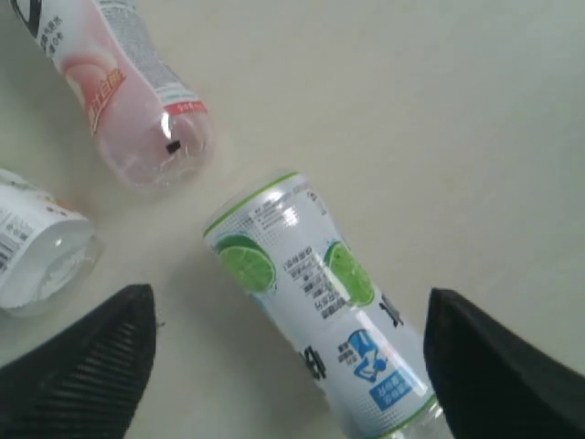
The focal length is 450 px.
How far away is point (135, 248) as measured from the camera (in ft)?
1.000

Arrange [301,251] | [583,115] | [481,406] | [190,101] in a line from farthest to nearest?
[583,115] > [190,101] > [301,251] > [481,406]

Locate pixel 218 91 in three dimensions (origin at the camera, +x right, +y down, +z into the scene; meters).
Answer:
(-0.049, -0.073, 0.307)

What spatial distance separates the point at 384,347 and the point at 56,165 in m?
0.246

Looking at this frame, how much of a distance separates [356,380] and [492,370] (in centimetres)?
15.2

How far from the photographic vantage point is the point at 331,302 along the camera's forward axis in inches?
9.09

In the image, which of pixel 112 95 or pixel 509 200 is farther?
pixel 509 200

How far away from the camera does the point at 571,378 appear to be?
0.077 m

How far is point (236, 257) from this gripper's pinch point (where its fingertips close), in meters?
0.120

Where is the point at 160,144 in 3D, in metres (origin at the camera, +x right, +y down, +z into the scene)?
(-0.071, -0.030, 0.244)

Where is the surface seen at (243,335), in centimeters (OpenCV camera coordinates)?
(-3.1, 8.9, 29.6)

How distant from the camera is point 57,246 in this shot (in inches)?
10.16

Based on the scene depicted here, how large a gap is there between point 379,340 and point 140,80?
18.8 cm

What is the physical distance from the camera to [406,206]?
292mm

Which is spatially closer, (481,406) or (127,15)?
(481,406)

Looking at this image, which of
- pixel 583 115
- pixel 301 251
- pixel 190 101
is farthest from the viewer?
pixel 583 115

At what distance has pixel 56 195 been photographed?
311mm

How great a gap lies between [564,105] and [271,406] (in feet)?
0.876

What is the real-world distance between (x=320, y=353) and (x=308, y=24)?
210 millimetres

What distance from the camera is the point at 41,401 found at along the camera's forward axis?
0.067 m

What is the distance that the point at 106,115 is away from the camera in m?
0.246

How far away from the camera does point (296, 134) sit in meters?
0.300

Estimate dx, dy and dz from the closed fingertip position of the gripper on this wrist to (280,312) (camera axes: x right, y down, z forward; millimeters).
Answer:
(-7, 28, 118)

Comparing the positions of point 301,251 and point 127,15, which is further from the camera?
point 127,15

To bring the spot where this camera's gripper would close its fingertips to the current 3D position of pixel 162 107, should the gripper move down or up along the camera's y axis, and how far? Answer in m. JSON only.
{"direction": "up", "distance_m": 0.082}

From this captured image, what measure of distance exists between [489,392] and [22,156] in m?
0.326

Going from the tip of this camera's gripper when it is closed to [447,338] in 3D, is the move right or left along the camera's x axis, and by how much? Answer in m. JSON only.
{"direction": "right", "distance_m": 0.035}
